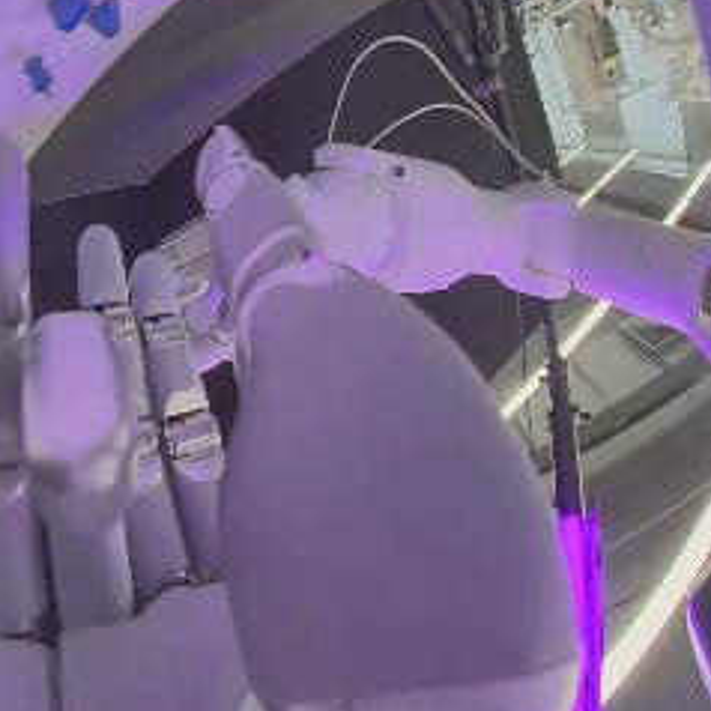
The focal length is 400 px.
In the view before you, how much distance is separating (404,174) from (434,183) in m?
0.04

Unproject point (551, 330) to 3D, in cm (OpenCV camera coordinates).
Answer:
(32.7, -3.1, 64.1)

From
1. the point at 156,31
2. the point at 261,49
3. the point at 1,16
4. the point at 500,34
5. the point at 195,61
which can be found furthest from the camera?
the point at 500,34

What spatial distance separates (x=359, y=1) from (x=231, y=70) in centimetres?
21.9

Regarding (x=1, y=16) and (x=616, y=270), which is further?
(x=616, y=270)

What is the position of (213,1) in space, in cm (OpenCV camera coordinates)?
(-11.5, -25.5, 28.8)

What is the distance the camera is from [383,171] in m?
0.36

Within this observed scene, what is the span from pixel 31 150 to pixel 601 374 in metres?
3.86

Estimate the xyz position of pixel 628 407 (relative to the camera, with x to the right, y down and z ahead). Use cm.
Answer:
(221.8, 34.0, 291.4)

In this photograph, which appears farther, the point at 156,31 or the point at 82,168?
the point at 82,168

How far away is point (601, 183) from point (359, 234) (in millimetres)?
4567

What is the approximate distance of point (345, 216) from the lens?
1.032 ft

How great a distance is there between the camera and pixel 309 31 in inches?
20.84

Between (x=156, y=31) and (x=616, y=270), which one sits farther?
(x=616, y=270)

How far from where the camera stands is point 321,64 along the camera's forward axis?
0.65 m

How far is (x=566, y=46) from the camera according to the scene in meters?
2.68

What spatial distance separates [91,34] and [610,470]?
10.760ft

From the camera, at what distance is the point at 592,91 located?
8.748ft

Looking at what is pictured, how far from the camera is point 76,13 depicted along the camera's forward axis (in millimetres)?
148

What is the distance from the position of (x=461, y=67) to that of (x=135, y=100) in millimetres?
565

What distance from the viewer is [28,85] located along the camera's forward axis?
0.19 m

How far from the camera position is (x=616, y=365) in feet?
10.51

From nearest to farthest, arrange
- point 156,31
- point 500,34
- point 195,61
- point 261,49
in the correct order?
point 156,31 < point 195,61 < point 261,49 < point 500,34
